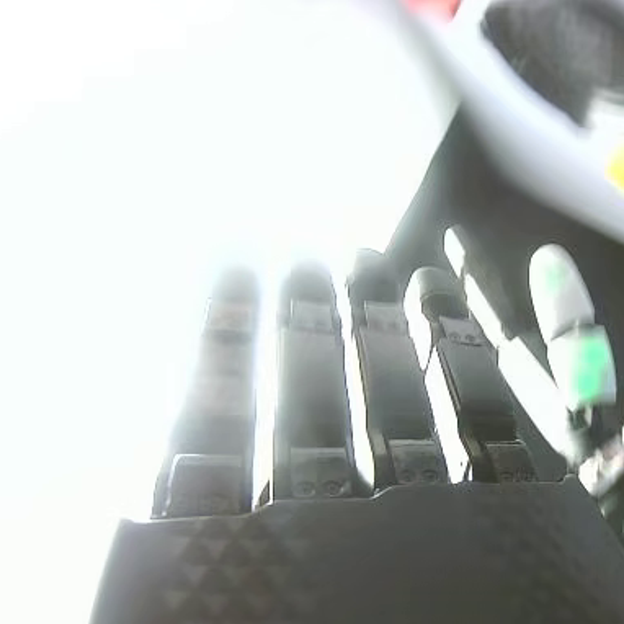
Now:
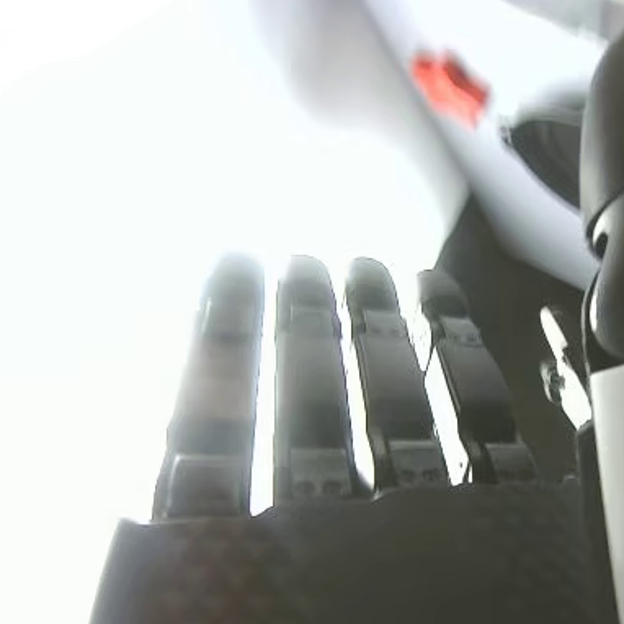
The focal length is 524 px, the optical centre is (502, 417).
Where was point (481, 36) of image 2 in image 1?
out of view
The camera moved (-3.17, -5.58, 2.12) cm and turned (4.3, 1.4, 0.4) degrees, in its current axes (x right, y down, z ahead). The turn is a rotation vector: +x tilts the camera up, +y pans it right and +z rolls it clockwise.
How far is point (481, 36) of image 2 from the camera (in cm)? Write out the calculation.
In image 1: out of view, so can't triangulate
Depth by eye ≈ 34.6 cm
